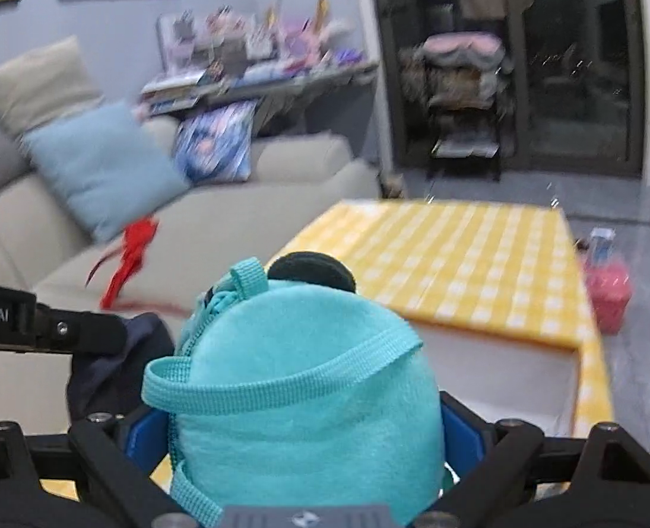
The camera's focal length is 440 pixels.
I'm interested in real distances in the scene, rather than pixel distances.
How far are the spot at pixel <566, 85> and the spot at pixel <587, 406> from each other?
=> about 2488 millimeters
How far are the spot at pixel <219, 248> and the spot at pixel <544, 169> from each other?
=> about 2241 millimeters
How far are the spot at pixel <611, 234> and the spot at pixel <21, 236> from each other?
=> about 1602 millimeters
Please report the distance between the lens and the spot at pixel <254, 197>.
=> about 1280 millimeters
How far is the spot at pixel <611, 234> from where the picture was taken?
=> about 1031 millimeters
